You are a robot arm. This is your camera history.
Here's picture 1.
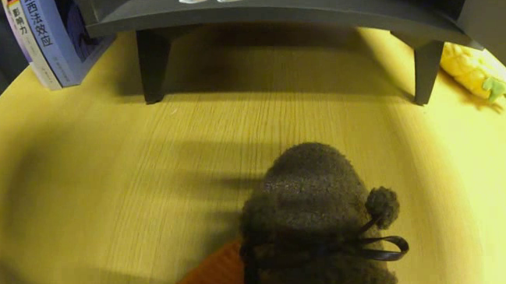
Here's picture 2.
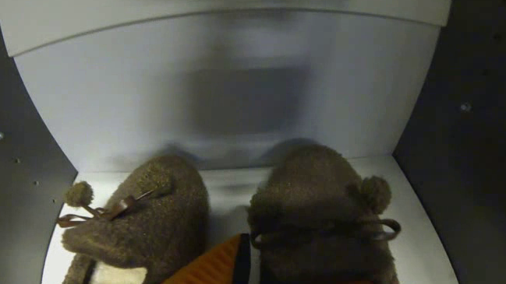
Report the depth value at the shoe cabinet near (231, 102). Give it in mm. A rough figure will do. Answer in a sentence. The camera sees the shoe cabinet near (231, 102) at a depth of 183 millimetres.
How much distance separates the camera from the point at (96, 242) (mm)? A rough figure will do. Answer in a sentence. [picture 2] The camera is separated from the point at (96, 242) by 104 millimetres.
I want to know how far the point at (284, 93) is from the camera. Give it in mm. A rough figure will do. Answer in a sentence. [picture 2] The point at (284, 93) is at a depth of 180 millimetres.
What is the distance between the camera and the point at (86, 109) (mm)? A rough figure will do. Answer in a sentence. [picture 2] Seen from the camera, the point at (86, 109) lies at a depth of 176 millimetres.
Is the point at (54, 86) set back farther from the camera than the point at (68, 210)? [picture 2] No.
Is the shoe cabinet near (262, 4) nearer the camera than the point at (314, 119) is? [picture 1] Yes.
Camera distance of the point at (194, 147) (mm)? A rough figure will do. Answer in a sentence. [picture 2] The range from the camera to the point at (194, 147) is 215 millimetres.
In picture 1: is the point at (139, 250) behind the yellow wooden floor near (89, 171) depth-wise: No.
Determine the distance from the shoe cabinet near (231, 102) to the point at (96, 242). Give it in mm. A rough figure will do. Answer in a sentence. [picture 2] The real-world distance between the shoe cabinet near (231, 102) and the point at (96, 242) is approximately 138 millimetres.
